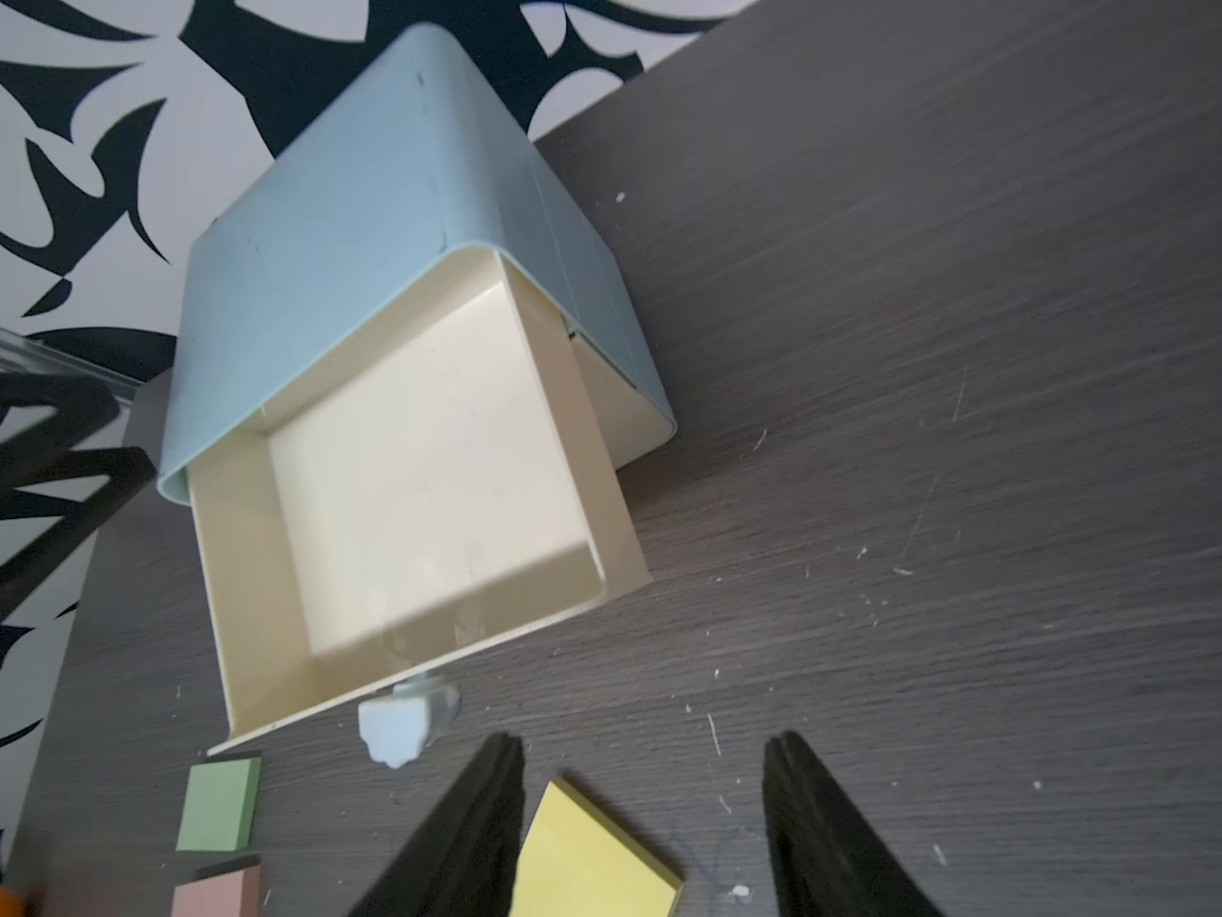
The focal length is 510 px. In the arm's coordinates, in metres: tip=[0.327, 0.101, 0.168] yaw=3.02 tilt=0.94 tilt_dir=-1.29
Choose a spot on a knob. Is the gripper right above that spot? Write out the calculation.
Knob: at (405, 724)
Going straight down, the gripper lands at: (824, 714)
Gap right in the image ≈ -0.104 m
Gap up in the image ≈ -0.001 m
Image right, in the arm's axes = (cos(yaw), sin(yaw)) = (cos(3.02), sin(3.02)) = (-0.993, 0.121)
Image up, in the arm's axes = (-sin(yaw), cos(yaw)) = (-0.121, -0.993)
Move = gap right × image right + gap up × image up = -0.104 × (-0.993, 0.121) + (-0.001) × (-0.121, -0.993) = (0.103, -0.012) m
Target = tip + move = (0.327, 0.101) + (0.103, -0.012) = (0.430, 0.089) m
Distance to move = √(0.103² + (-0.012)²) = 0.104 m
Lined up (within 0.02 m)? 0.104 ≥ 0.02, so no
